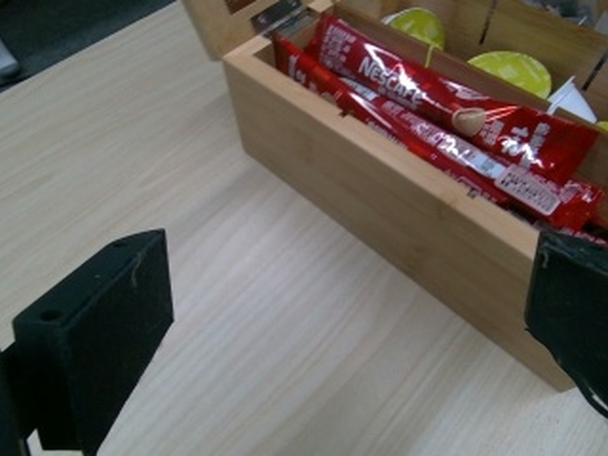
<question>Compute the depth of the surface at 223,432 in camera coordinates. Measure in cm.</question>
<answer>Around 19.4 cm.</answer>
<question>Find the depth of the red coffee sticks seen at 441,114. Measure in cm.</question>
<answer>Around 19.4 cm.</answer>
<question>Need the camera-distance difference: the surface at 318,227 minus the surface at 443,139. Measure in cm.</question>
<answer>Around 6.5 cm.</answer>
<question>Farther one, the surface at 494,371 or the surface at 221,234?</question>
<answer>The surface at 221,234.</answer>
